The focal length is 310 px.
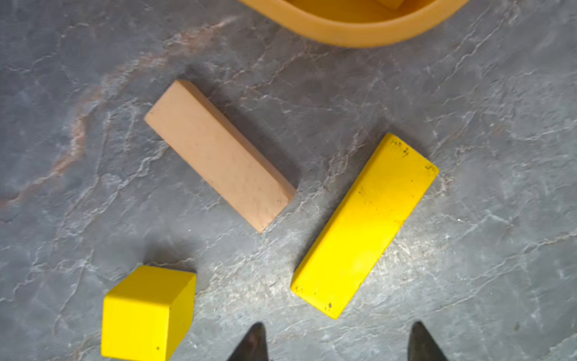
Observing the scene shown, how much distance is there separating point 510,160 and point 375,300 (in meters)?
0.103

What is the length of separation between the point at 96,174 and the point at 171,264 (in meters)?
0.058

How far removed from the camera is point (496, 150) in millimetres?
151

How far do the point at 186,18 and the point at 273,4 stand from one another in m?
0.088

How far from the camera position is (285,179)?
0.166m

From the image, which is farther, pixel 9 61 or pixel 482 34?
pixel 9 61

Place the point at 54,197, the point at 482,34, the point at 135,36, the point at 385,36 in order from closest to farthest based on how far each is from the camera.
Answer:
the point at 385,36 → the point at 482,34 → the point at 135,36 → the point at 54,197

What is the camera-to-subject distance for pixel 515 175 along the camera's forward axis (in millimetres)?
151

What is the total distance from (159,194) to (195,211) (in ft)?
0.067

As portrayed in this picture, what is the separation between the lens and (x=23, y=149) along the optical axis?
184mm

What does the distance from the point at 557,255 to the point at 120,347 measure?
0.229m

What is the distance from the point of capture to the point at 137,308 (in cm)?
15.9

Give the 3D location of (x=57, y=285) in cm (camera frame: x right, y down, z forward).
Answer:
(-12.5, 5.3, 19.8)

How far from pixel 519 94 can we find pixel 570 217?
0.070 meters

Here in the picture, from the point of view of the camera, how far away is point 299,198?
17.0 cm

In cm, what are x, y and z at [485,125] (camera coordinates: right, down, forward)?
(10.3, -2.7, 14.9)

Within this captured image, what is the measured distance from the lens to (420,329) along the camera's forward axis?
9.3cm

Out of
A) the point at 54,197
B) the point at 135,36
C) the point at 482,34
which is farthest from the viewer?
the point at 54,197

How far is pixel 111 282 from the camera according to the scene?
19.3 centimetres

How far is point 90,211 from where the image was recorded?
18.6 cm

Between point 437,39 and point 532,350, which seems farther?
point 532,350

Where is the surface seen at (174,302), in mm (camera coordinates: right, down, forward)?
(-52, 54, 162)

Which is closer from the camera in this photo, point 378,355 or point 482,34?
point 482,34
